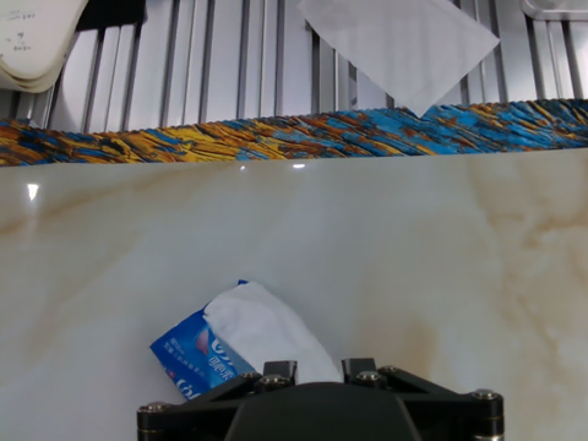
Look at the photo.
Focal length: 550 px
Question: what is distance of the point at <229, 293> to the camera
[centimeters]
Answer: The picture puts the point at <229, 293> at a depth of 46.5 centimetres.

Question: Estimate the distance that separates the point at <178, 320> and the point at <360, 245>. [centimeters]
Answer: A string stretched from the point at <178, 320> to the point at <360, 245> would measure 18.2 centimetres.

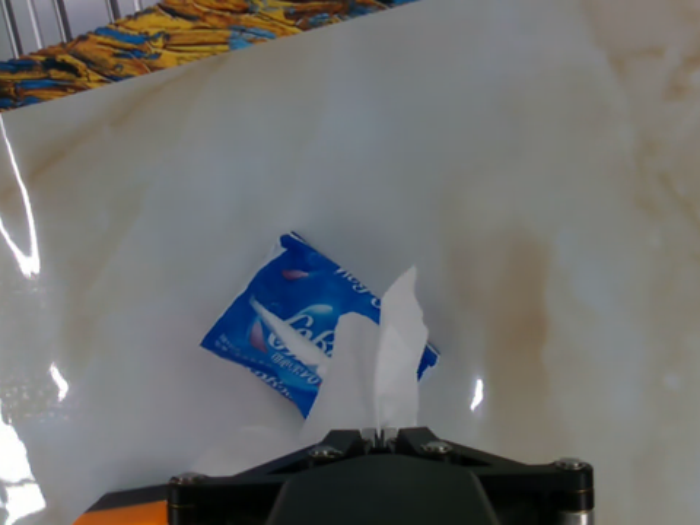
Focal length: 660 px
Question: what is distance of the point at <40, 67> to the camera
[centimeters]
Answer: The picture puts the point at <40, 67> at a depth of 49.7 centimetres.

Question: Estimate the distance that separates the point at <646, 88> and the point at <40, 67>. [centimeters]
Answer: A string stretched from the point at <646, 88> to the point at <40, 67> would measure 42.8 centimetres.

